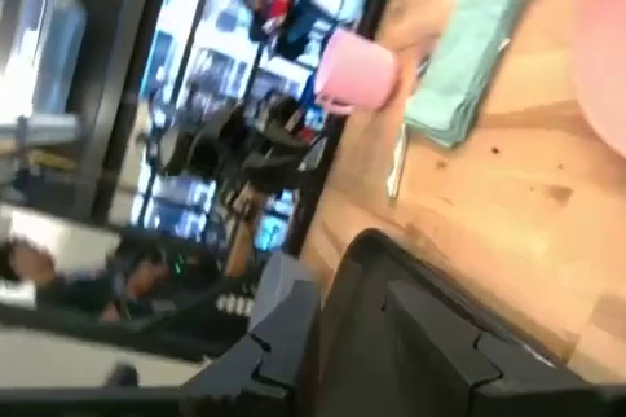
> the mug seen at 356,77, width
Reply in plain English.
About 9.9 cm across.
> Depth of the teal cloth from the viewer? Reply in plain English.
Estimated at 38.1 cm.
> the depth at the mug seen at 356,77? Reply in plain English.
About 53.8 cm.
